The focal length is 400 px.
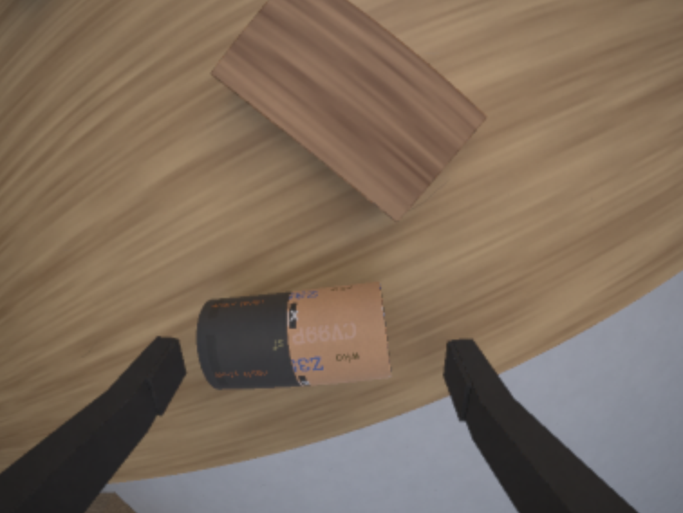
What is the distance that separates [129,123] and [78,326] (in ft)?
0.323

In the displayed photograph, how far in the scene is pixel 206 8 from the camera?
0.381 feet

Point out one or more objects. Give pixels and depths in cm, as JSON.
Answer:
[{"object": "battery", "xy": [295, 338], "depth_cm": 11.8}]

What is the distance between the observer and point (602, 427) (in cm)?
100.4

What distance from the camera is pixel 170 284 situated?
149 mm

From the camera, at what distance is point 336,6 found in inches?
3.70

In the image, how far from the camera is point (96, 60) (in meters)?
0.122

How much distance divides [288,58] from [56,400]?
0.707 feet

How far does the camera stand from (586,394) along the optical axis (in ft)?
3.152

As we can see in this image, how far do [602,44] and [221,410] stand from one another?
0.729 ft

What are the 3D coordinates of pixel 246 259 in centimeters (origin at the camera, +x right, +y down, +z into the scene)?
(-3.5, 0.1, 14.4)

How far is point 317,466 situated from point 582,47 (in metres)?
1.187

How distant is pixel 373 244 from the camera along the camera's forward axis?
0.461 ft

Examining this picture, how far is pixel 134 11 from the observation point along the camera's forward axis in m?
0.116

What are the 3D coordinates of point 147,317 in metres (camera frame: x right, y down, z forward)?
(-0.082, 0.027, 0.154)
